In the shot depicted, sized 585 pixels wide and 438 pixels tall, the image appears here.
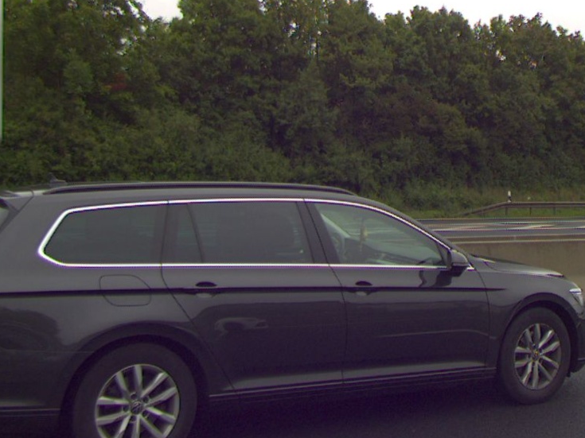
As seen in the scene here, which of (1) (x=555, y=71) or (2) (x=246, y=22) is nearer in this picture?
(2) (x=246, y=22)

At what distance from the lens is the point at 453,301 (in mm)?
4969

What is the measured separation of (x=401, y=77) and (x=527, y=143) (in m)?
10.5

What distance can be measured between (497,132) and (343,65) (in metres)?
10.8

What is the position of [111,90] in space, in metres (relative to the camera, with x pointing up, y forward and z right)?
(5.76, 36.62, -8.26)

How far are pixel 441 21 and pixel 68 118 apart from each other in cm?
2565

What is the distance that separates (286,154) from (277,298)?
35018mm

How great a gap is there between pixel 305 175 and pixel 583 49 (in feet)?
86.7

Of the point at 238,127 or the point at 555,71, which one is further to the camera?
the point at 555,71

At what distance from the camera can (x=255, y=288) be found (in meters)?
4.33

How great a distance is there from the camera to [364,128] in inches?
1767

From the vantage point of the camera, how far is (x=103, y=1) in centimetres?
3945

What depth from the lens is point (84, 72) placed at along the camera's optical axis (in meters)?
35.1

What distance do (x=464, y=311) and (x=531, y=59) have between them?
5052cm

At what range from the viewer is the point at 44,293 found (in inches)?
154

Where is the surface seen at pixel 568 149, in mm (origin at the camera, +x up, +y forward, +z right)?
(4587, 52814, 19140)

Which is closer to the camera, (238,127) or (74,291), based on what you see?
(74,291)

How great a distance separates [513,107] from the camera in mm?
49567

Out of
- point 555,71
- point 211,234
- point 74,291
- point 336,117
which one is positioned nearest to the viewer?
point 74,291

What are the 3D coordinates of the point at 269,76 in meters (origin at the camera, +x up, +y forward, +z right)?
(7.14, 40.53, -1.15)

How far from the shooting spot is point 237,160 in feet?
124

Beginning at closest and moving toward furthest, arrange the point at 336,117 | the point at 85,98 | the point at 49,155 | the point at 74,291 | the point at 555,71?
1. the point at 74,291
2. the point at 49,155
3. the point at 85,98
4. the point at 336,117
5. the point at 555,71

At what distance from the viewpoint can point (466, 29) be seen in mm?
49376
